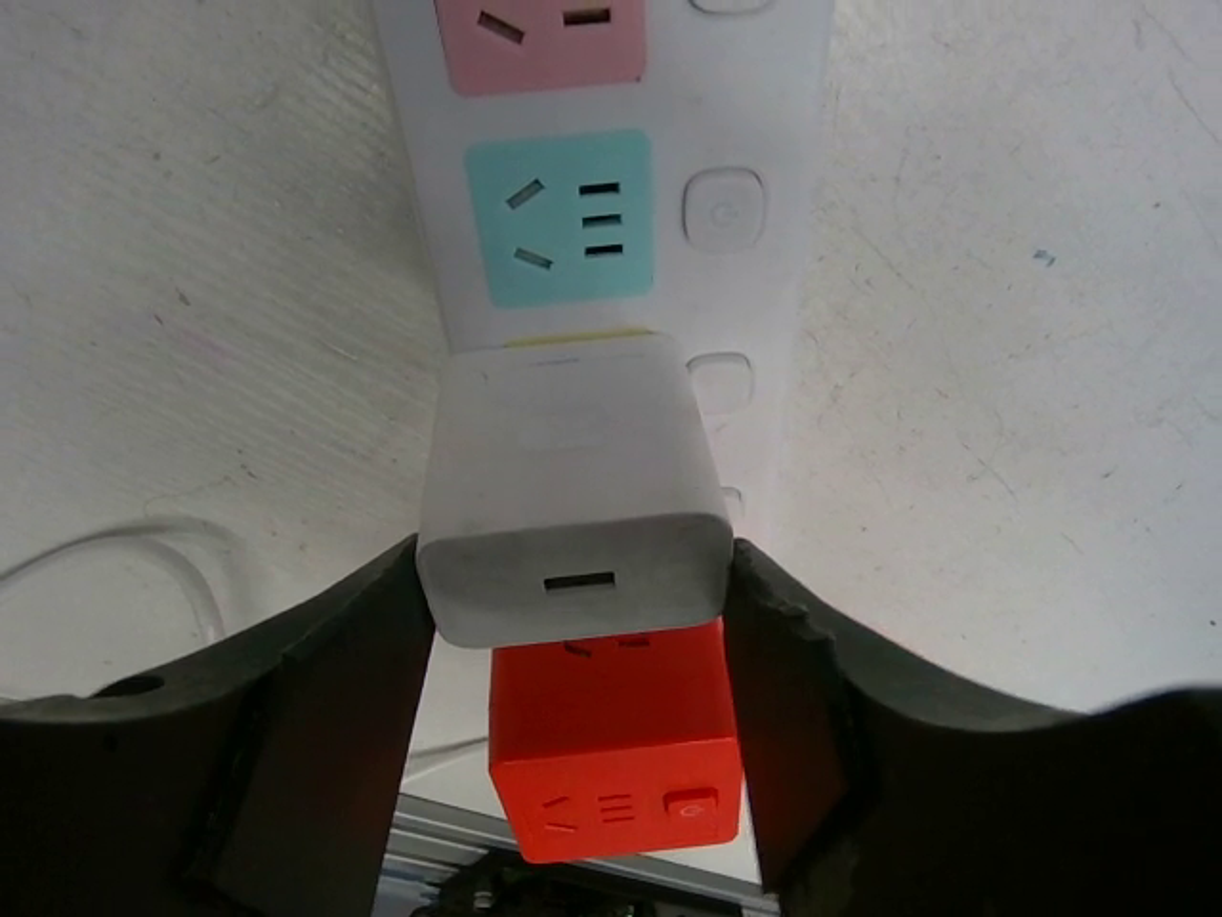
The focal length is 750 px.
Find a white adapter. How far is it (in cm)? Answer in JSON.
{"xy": [575, 524], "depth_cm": 12.4}
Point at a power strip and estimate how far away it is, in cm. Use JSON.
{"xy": [613, 151], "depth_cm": 13.6}
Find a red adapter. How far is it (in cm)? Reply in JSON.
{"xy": [613, 744], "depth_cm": 16.8}
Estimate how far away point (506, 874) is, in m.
0.422
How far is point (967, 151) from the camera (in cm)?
17.2
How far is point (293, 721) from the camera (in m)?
0.080
